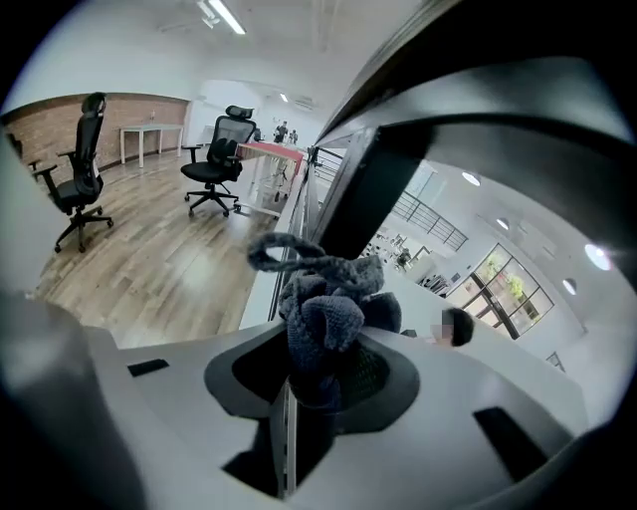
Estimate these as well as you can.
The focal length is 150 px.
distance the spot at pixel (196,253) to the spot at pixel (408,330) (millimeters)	2089
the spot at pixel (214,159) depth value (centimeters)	131
